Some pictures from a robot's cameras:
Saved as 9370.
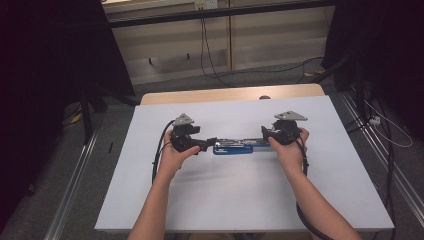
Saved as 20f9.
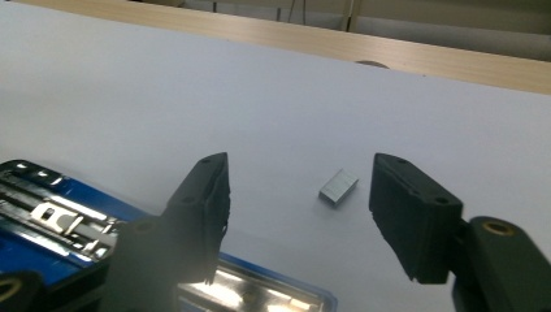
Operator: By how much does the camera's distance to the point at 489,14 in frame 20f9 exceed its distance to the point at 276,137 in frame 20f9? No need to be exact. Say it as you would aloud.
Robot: Ninety-four centimetres
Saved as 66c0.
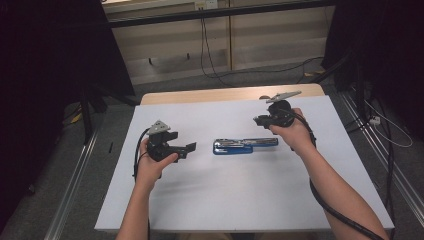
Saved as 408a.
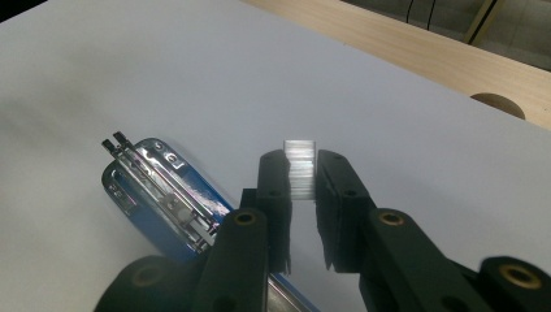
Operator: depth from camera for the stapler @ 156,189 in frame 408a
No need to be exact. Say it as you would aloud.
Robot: Nineteen centimetres
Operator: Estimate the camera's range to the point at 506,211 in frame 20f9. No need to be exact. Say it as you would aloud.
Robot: Seventeen centimetres
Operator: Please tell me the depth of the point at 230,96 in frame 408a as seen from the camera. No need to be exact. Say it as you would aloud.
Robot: Twenty-seven centimetres
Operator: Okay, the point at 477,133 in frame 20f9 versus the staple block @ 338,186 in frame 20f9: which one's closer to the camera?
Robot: The staple block @ 338,186 in frame 20f9
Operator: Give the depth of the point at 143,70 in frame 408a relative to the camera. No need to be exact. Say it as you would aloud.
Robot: Thirty centimetres
